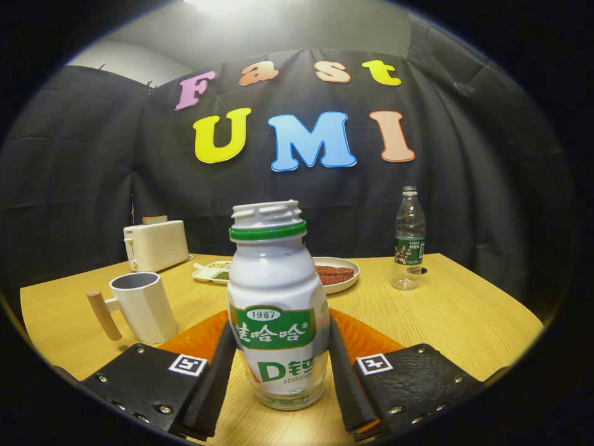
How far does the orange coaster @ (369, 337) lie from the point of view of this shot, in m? It's 0.090 m away.
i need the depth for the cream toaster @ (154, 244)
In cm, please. That's 49.2 cm.
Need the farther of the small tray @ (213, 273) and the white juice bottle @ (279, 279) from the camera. Farther: the small tray
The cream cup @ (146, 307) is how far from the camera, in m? The cream cup @ (146, 307) sits about 0.173 m away.
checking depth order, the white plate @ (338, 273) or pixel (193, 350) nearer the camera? Closer: pixel (193, 350)
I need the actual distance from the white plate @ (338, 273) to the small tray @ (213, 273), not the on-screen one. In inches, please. Around 12.0 in.
